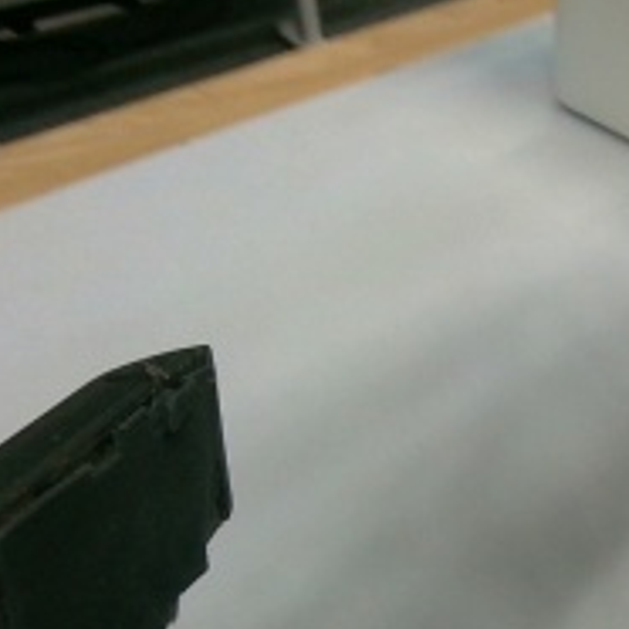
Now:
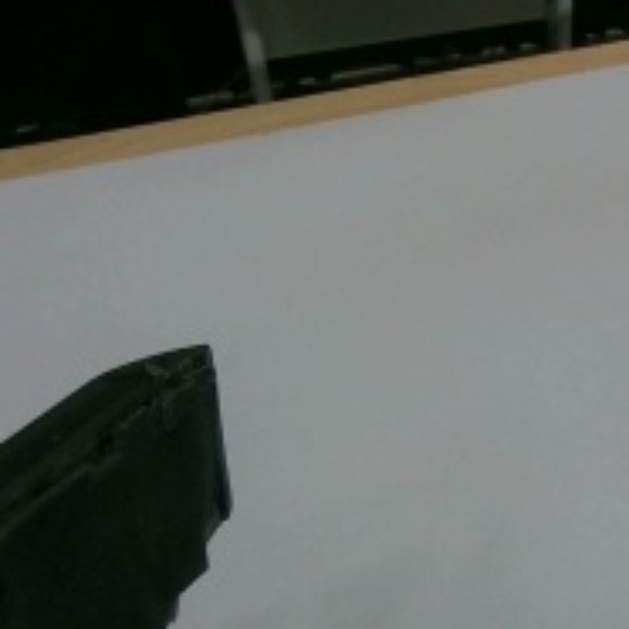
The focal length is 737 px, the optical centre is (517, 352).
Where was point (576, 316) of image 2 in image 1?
hidden
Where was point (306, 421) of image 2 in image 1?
out of view
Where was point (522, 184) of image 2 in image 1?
[57, 366]
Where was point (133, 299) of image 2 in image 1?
out of view
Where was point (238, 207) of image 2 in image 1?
out of view
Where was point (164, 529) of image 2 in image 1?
on the gripper
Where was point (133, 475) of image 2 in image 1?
on the gripper
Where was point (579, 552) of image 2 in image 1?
out of view
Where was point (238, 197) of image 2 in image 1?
out of view
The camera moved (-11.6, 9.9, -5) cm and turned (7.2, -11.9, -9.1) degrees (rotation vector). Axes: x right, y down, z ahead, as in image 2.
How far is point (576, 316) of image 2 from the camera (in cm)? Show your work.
In image 1: hidden, so can't triangulate
Depth ≈ 27.2 cm
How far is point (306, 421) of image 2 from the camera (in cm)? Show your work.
In image 1: out of view, so can't triangulate
Depth ≈ 23.0 cm
